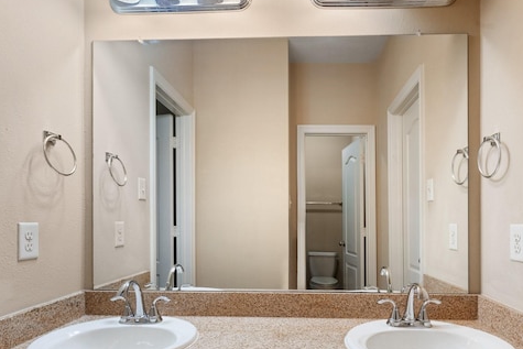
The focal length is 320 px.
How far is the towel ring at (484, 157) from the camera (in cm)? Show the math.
Opposite edges: (489, 135), (489, 179)
True size ≈ 15.9 cm
Apparent size = 179 - 135 = 44 px
Depth = focal length · true size / apparent size = 320 · 15.9 / 44 = 115.6 cm
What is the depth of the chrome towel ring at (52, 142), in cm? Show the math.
Opposite edges: (42, 131), (73, 174)
True size ≈ 18.4 cm
Apparent size = √((73 - 42)² + (174 - 131)²) = 53 px
Depth = focal length · true size / apparent size = 320 · 18.4 / 53 = 111.1 cm
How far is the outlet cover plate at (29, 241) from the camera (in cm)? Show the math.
Opposite edges: (28, 222), (28, 260)
True size ≈ 12.3 cm
Apparent size = 260 - 222 = 38 px
Depth = focal length · true size / apparent size = 320 · 12.3 / 38 = 103.6 cm
